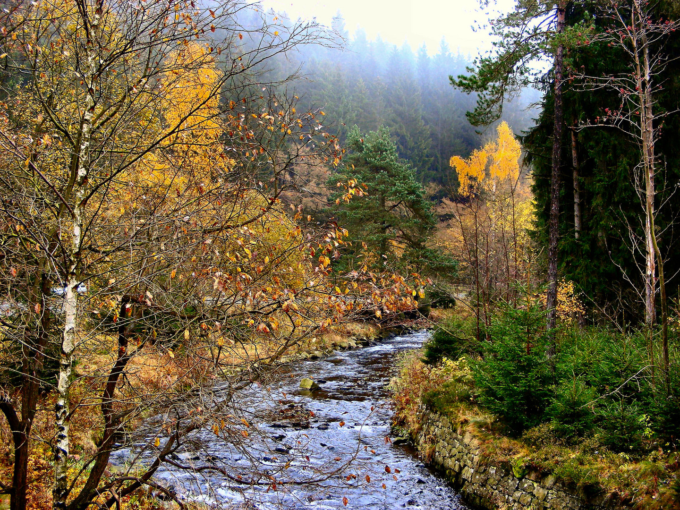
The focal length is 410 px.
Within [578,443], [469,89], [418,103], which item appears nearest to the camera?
[578,443]

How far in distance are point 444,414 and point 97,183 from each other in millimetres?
6904

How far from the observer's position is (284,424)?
8.82 m

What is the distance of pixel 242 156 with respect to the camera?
3.98 m

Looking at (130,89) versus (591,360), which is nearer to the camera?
(130,89)

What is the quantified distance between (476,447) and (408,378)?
4.16 metres

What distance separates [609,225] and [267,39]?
11.4m

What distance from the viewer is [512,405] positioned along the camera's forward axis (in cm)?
622

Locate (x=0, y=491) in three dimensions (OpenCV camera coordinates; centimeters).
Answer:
(-276, 192, 332)

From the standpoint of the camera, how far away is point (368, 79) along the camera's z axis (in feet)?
172

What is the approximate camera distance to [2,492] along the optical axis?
131 inches

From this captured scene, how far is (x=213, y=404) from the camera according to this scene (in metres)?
3.85

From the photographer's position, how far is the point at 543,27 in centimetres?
988

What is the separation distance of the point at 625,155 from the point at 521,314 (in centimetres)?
844

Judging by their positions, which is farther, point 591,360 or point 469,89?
point 469,89

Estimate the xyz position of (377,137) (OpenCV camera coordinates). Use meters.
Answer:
(2.27, -7.11, 24.77)

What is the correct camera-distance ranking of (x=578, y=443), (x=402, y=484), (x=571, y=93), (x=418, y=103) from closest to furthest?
(x=578, y=443)
(x=402, y=484)
(x=571, y=93)
(x=418, y=103)

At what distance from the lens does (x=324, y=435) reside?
8391 millimetres

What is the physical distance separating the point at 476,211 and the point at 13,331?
23.4ft

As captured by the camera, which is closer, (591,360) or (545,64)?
(591,360)

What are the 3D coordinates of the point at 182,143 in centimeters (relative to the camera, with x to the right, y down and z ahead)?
(-126, -90, 328)

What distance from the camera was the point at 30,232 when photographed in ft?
8.96

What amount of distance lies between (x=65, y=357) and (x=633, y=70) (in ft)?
45.5
